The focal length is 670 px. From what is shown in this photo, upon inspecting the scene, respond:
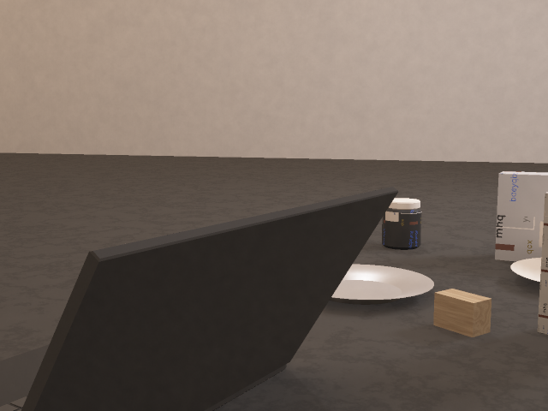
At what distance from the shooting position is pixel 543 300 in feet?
2.669

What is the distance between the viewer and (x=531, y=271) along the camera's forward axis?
1.099 meters

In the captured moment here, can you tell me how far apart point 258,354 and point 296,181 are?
212.7cm

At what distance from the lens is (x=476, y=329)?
807mm

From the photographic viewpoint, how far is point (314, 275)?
58.3cm

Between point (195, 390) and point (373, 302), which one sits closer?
point (195, 390)

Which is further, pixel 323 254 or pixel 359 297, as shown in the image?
pixel 359 297

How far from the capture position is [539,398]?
63.1 cm

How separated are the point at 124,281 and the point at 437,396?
0.394 m

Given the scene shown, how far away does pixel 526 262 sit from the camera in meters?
1.130

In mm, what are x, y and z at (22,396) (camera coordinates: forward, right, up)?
(604, -227, -172)

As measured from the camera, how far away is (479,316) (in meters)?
0.808

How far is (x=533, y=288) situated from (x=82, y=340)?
0.846m

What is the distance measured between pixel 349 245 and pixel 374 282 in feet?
1.507

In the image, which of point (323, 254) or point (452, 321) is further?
point (452, 321)

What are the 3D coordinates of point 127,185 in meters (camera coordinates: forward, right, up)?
(2.543, -0.557, 0.076)

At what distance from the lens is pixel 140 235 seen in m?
1.487
